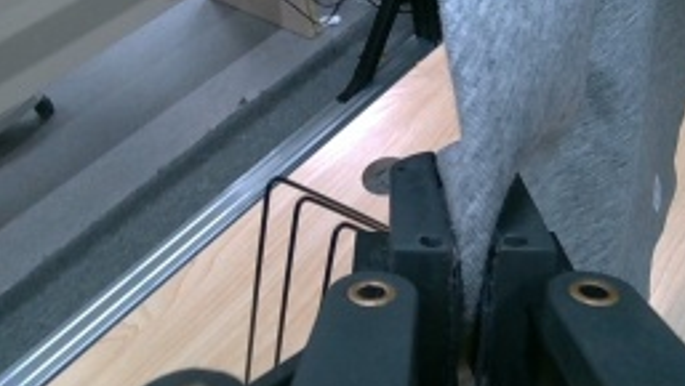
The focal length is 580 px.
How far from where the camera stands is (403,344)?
6.3cm

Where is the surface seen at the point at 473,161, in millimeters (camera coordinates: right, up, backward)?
(20, 5, -86)

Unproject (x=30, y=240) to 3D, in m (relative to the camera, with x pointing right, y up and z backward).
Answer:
(-0.754, -0.115, -1.472)

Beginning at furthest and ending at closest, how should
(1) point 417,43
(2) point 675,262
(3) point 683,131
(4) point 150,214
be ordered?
(1) point 417,43, (4) point 150,214, (3) point 683,131, (2) point 675,262

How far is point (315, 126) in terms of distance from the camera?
1525 millimetres

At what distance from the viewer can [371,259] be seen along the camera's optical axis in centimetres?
9.4

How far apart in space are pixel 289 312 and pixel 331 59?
1.314 meters

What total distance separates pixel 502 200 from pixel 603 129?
0.059 m

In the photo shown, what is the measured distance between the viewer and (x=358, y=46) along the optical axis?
1.721m

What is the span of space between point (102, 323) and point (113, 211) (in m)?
0.319

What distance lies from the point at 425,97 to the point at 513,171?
54.9 cm

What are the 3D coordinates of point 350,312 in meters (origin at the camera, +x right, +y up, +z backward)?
(0.001, -0.014, -0.070)

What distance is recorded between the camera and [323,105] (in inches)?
62.06

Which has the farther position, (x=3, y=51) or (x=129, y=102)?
(x=129, y=102)

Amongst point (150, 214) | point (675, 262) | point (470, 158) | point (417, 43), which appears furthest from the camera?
point (417, 43)

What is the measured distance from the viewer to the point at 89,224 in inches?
57.67

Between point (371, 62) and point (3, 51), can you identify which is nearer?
point (3, 51)

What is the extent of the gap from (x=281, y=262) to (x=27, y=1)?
102.9 centimetres

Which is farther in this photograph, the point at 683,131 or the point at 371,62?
the point at 371,62

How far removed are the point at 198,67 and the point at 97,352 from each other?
1.428 meters

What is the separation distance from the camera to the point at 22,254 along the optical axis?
1.451 meters

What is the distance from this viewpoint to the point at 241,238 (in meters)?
0.554

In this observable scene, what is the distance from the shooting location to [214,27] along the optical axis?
195.3cm
